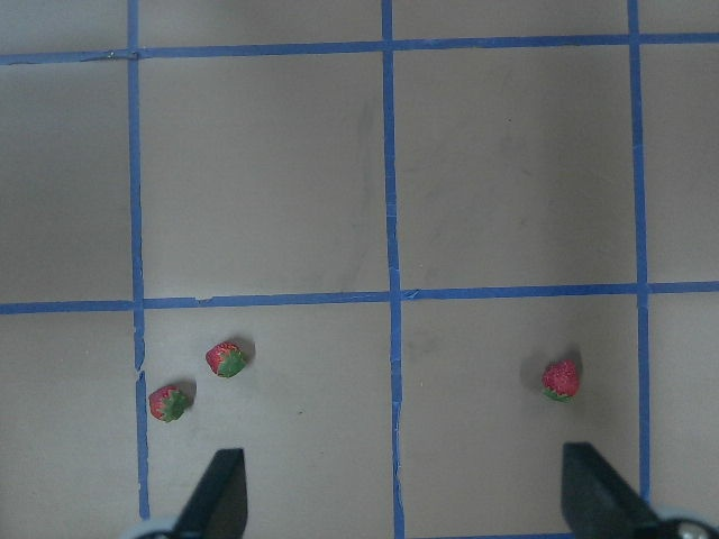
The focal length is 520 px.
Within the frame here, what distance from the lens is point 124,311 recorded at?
49.6 centimetres

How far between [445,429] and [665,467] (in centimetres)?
21.7

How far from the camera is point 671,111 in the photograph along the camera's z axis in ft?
1.624

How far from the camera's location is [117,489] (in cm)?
49.9

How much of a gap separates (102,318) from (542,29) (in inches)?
19.65

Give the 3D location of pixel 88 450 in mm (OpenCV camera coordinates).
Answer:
(-261, 172, 498)

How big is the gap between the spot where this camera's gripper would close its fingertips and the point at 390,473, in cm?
36.6

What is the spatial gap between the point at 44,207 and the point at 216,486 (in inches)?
18.50

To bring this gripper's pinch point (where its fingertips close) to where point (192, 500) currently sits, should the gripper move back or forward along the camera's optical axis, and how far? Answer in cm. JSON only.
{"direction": "back", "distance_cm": 4.3}

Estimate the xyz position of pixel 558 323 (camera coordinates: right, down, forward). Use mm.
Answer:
(189, 51, 499)

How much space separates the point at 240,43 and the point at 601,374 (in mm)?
467

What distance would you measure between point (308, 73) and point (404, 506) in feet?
1.391

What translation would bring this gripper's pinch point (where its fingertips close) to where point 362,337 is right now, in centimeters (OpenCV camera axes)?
(-1.1, 0.5, 33.7)

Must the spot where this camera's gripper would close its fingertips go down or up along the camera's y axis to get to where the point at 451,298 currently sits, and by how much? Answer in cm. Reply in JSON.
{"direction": "up", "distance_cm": 3.2}

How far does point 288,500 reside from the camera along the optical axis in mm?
500

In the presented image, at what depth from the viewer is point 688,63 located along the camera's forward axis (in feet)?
1.620

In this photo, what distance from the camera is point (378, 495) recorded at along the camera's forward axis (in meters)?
0.500

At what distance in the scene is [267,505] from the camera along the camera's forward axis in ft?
1.641

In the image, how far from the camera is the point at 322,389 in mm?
499

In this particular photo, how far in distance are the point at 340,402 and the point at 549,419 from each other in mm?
201

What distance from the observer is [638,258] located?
0.498 m

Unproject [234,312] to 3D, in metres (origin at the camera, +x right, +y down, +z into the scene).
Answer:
(-0.121, 0.040, 0.497)
